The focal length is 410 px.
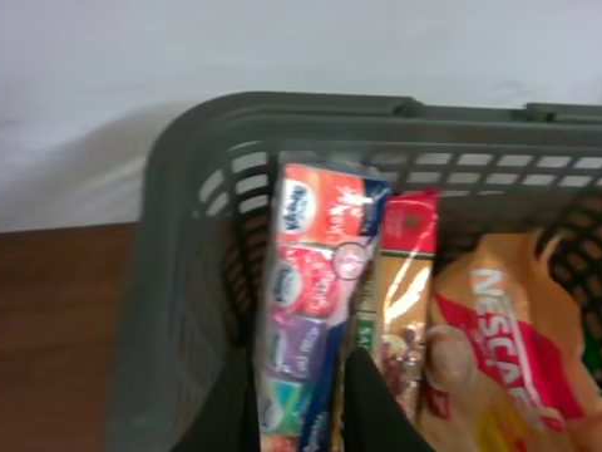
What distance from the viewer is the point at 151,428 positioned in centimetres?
16.5

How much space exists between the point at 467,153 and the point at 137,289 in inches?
9.95

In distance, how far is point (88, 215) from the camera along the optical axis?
0.512 m

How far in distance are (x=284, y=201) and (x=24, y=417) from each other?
35.3cm

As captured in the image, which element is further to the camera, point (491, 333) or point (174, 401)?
point (491, 333)

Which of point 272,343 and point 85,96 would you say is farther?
point 85,96

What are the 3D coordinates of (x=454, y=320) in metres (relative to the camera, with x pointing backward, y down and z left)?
(-0.345, 0.082, -0.133)

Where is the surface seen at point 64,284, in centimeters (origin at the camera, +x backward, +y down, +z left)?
(-48.9, 6.8, 27.5)

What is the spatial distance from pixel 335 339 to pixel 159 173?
17.2 cm

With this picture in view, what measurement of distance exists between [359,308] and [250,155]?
13.9 cm

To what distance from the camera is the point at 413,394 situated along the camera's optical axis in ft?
1.122

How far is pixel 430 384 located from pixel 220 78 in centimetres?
33.9

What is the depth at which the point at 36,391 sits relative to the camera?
42.3 centimetres

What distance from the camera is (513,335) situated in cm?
30.1

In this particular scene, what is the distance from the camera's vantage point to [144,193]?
0.743 feet

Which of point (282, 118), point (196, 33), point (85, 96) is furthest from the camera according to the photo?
point (85, 96)

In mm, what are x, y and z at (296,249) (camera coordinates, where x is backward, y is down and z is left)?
(-281, 16, 3)

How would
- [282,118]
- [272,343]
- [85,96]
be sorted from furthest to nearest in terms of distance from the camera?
[85,96] > [272,343] > [282,118]

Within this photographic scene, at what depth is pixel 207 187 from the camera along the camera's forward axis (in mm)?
272

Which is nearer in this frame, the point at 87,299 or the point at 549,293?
the point at 549,293

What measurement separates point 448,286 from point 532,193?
0.388ft

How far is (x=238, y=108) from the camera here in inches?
10.54

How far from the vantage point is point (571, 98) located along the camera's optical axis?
46.8 cm
